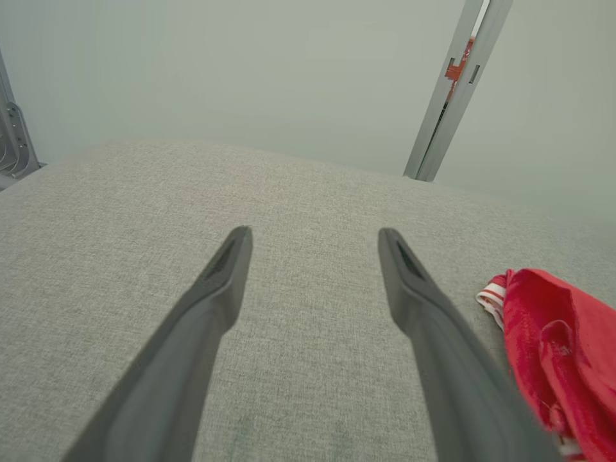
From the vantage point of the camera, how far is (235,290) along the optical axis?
8.4 centimetres

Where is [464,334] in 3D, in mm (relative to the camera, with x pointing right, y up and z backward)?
(34, -22, -68)

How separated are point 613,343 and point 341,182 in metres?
0.274

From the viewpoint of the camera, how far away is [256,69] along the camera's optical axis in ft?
2.071

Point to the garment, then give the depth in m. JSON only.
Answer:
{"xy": [613, 366], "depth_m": 0.167}

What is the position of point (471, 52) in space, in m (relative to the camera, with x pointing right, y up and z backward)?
(0.314, 0.341, -0.578)

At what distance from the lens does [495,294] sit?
238mm

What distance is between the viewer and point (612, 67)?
1.849ft

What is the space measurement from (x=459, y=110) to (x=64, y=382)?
735 mm

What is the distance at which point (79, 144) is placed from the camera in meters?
0.770

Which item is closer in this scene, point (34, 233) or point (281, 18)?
point (34, 233)

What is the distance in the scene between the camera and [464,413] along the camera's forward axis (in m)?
0.058

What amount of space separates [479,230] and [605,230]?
0.727 feet

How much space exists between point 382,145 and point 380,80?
0.138m

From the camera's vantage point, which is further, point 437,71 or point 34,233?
point 437,71

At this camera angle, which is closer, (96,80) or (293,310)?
(293,310)

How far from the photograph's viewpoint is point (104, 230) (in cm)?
25.1

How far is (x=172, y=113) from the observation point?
2.305 feet
